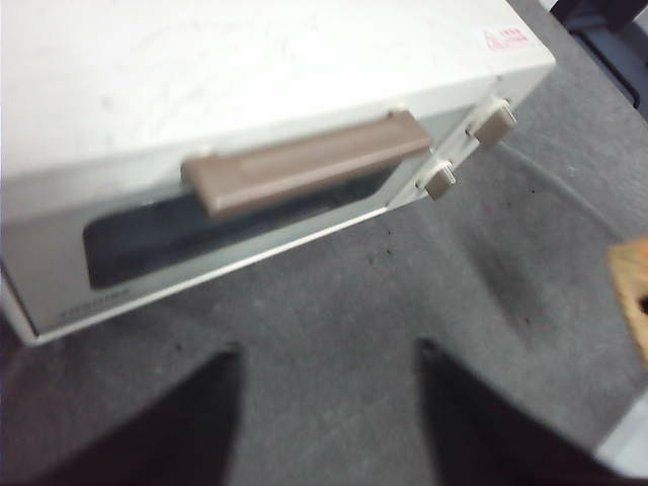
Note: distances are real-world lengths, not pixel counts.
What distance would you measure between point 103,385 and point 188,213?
0.504ft

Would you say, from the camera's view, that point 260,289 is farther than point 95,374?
Yes

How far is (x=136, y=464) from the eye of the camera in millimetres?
91

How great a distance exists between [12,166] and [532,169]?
1.934 ft

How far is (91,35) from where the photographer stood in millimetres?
188

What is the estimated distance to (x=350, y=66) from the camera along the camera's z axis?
23.9 centimetres

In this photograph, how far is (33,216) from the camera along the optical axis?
0.177 metres

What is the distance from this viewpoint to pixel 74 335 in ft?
1.046

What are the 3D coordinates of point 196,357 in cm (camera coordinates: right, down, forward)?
(-10.0, 8.5, 34.1)

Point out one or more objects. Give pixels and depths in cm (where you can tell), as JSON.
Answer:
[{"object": "handle", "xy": [305, 163], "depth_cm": 21.3}, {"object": "oven", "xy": [254, 122], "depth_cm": 19.9}, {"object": "bread", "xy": [633, 294]}]

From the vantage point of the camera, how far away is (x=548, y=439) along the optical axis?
0.084m

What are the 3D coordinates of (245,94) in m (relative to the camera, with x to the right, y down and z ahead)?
(-0.038, -0.066, 0.204)

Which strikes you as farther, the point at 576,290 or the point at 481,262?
the point at 576,290

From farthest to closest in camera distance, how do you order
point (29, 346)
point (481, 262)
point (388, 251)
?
point (481, 262), point (388, 251), point (29, 346)

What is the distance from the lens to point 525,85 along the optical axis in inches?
13.06

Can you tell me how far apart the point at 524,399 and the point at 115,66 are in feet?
0.612

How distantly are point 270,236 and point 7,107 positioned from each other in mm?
197

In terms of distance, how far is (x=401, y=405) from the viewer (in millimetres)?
384
